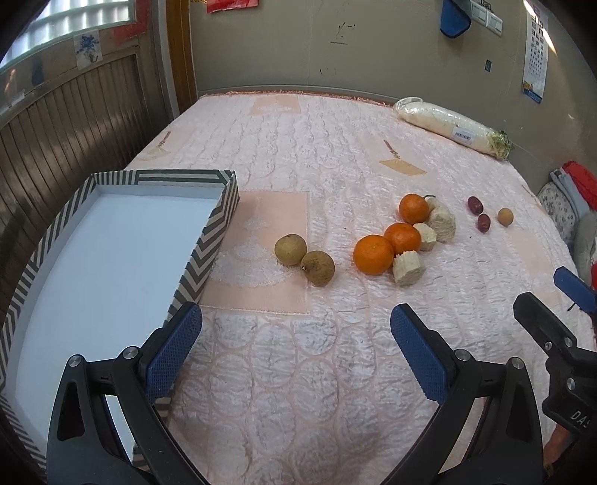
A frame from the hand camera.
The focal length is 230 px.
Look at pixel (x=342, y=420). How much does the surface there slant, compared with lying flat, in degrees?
0°
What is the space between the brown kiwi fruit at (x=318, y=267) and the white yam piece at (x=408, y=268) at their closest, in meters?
0.05 meters
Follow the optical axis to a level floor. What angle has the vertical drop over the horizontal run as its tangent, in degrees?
51°
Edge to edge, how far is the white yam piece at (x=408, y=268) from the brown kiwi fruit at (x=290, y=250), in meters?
0.07 meters
